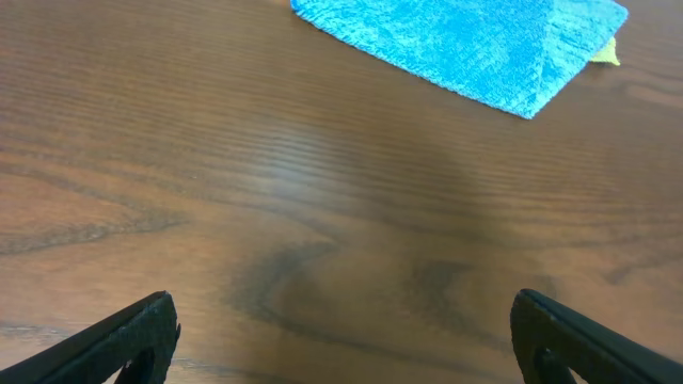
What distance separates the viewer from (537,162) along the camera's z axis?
0.250 meters

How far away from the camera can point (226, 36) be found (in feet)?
0.786

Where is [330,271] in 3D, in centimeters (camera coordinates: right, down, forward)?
(-0.4, 4.3, 18.4)

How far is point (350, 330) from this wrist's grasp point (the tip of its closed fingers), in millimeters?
86

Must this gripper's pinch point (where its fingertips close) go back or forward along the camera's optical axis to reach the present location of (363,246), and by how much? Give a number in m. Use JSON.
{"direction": "forward", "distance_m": 0.099}

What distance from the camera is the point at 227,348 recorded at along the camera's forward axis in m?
0.158

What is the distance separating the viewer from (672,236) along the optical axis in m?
0.247

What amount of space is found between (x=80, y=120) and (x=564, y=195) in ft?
1.016

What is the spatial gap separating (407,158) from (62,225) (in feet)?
0.631

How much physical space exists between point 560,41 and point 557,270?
186 millimetres

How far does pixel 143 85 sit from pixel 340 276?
0.539 ft

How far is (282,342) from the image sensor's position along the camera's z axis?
6.47 inches

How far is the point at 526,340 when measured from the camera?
0.088m

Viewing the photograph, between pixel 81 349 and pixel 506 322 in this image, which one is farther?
pixel 506 322

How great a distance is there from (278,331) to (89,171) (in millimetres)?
129

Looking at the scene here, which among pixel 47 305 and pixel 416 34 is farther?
pixel 416 34

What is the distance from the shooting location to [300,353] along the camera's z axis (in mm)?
164

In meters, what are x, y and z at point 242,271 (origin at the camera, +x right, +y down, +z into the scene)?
(-0.048, 0.041, 0.175)

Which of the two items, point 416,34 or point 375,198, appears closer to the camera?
point 375,198

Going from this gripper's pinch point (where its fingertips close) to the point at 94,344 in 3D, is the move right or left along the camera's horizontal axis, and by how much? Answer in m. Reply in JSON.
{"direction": "left", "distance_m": 0.047}

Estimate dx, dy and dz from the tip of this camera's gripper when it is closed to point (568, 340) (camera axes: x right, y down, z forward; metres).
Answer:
(0.049, -0.003, -0.023)

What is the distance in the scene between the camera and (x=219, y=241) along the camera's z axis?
0.585 feet

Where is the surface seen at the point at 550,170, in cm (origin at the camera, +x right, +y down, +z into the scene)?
(15.4, -1.5, 25.0)

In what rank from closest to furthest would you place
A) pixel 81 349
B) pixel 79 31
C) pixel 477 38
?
pixel 81 349 → pixel 79 31 → pixel 477 38

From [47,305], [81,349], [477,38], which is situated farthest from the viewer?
[477,38]

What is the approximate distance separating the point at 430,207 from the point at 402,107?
3.05 inches

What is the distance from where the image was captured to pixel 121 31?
22.3 cm
